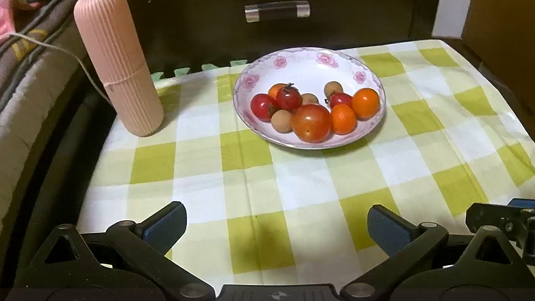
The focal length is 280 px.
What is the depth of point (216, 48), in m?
0.415
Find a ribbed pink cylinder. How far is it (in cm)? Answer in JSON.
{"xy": [102, 15], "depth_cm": 21.0}
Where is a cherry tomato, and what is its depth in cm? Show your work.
Pixel: (312, 120)
Endpoints: (291, 123), (332, 123)
Apparent span = 332 − 291 = 41 px
Actual span ≈ 4.3 cm
Distance from the camera = focal length × actual span ÷ apparent span = 280 × 4.3 ÷ 41 = 29.4 cm
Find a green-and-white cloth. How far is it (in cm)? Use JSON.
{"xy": [272, 214], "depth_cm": 26.7}
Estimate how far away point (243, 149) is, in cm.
32.2
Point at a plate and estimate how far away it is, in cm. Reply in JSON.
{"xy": [309, 68], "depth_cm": 39.2}
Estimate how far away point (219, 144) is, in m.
0.328
